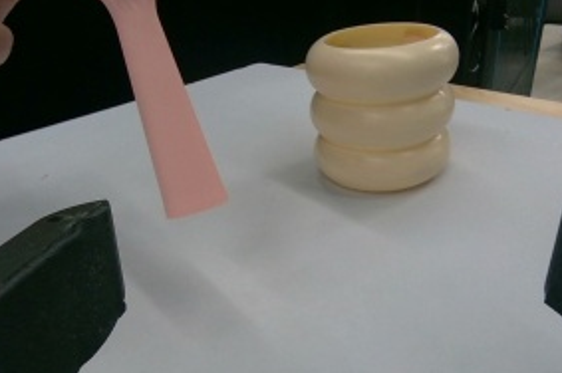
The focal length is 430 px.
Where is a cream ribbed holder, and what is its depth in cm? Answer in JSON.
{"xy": [382, 66], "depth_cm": 25.8}
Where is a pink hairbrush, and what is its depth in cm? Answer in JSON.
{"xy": [193, 191], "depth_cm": 19.6}
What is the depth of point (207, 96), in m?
0.561
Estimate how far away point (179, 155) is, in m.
0.200
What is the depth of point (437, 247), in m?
0.255
